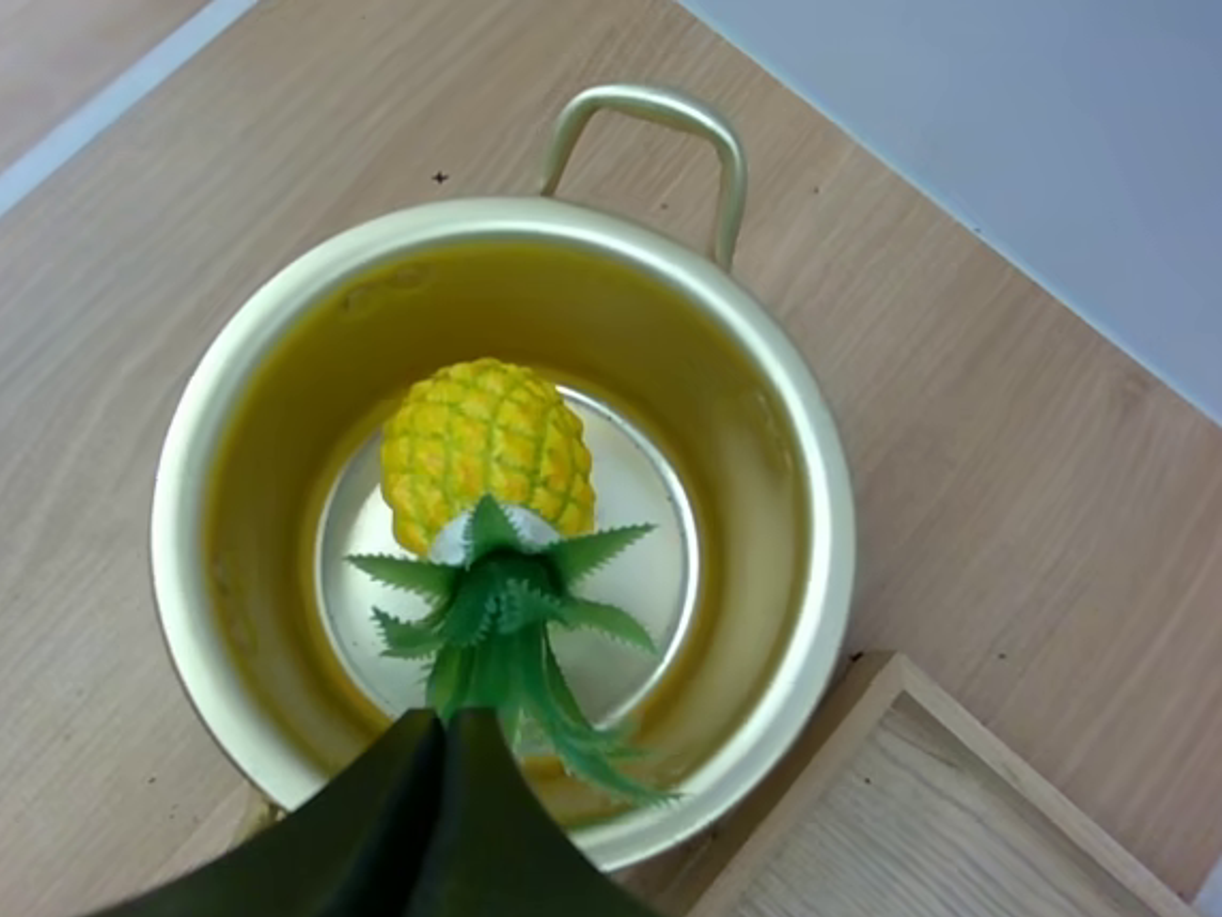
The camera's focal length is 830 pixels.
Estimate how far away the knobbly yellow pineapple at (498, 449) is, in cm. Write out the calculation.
Physical size ≈ 5.5 cm
Edge pixels: (380, 465), (583, 439)
Size in the image = √((583 − 380)² + (465 − 439)²) = 205 px
Depth = focal length × physical size ÷ size in the image = 830 × 5.5 ÷ 205 = 22.3 cm
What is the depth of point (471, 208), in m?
0.206
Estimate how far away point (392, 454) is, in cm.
22.1
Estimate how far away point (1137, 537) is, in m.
0.275
